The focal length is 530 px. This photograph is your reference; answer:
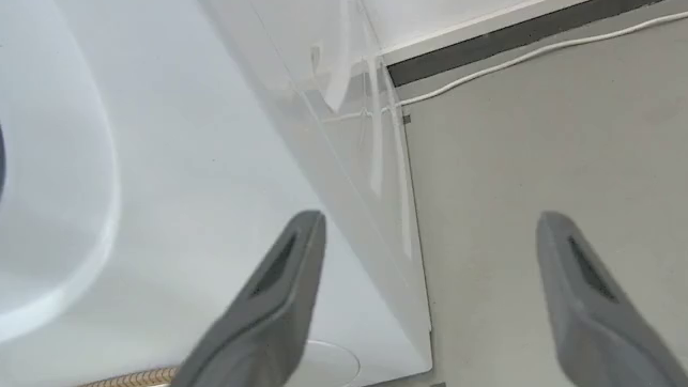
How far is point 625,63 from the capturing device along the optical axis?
0.715 metres

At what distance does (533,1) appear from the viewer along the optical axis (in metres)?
0.783

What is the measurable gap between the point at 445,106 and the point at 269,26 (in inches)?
21.33

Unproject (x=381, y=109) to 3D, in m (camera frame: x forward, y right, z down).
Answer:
(0.658, 0.047, -0.106)

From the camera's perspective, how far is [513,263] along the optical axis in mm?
575

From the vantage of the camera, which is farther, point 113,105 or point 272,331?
point 113,105

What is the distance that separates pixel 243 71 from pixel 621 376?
236 mm

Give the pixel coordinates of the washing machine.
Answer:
(183, 94)

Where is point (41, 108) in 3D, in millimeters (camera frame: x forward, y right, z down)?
(312, -167, -47)

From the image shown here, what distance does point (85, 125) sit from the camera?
31.5cm

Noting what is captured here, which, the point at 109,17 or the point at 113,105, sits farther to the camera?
the point at 113,105

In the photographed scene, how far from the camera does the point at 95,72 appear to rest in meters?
0.271

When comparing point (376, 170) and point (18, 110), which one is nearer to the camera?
point (18, 110)

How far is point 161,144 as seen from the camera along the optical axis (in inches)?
11.87

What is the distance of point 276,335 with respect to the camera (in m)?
0.085

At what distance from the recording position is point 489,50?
0.838m

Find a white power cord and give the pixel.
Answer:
[627,32]

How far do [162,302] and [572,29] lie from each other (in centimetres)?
72.4

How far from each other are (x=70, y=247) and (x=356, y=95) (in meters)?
0.277
